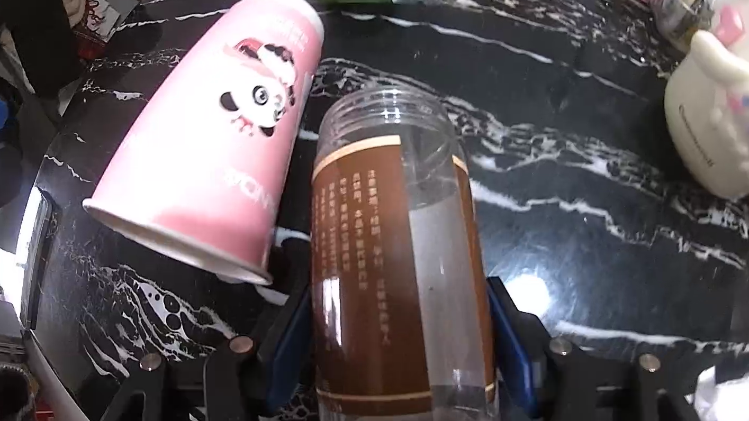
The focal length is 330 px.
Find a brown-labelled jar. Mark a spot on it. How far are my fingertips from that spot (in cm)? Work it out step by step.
Where the fingertips would meet: at (402, 284), depth ≈ 12.9 cm
Brown-labelled jar: at (396, 252), depth ≈ 8.5 cm
Forward = object depth - fingertip depth = 8.5 - 12.9 = -4.4 cm
Right of the fingertips ≈ -0.2 cm
Down from the fingertips ≈ -2.1 cm
Distance = √(forward² + right² + down²) = √((-4.4)² + (-0.2)² + (-2.1)²) = 4.9 cm
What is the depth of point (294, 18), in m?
0.14
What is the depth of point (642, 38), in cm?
19.0
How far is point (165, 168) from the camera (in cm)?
8.8
